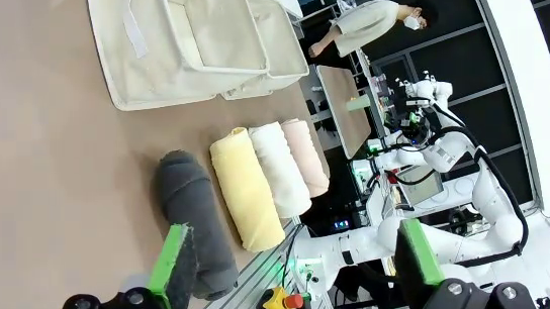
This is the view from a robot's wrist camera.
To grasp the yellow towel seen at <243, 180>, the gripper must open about 0.080 metres.
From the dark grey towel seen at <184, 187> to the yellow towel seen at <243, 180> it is 0.168 metres.
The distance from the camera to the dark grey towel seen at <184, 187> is 0.466 metres.
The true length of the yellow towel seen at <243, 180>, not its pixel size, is 0.209 metres.
